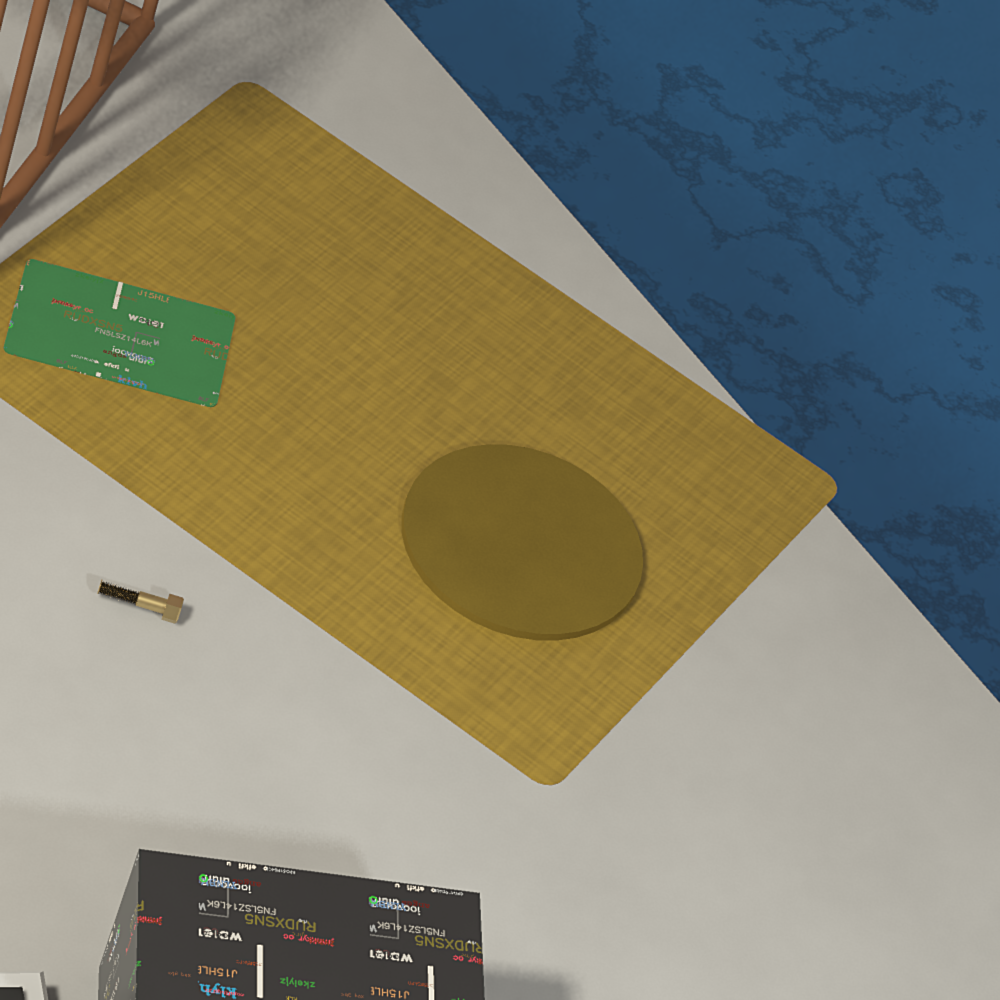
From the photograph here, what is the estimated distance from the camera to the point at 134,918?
54.05 inches

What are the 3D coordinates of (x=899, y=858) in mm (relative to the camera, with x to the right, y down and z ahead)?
(151, 135, 1567)

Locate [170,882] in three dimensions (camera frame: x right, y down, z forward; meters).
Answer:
(-0.109, 0.127, 1.379)

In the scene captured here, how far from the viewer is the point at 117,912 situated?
1.412 m

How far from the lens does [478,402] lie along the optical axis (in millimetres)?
1667

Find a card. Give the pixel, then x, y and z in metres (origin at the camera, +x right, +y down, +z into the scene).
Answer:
(120, 333), at (-0.150, -0.066, 1.638)

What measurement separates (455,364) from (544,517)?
0.086 meters

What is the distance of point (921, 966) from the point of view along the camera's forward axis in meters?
1.535

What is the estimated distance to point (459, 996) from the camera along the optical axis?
1380 mm

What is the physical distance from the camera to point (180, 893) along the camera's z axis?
137.7cm

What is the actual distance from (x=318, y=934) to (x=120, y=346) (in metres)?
0.337

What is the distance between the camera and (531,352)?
5.558 feet

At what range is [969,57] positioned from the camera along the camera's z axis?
3.151 meters

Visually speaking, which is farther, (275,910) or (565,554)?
(565,554)

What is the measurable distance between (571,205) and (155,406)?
1.327 m

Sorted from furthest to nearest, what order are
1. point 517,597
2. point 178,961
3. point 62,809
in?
point 517,597, point 62,809, point 178,961

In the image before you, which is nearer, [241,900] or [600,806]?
[241,900]

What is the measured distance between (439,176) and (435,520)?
199 mm
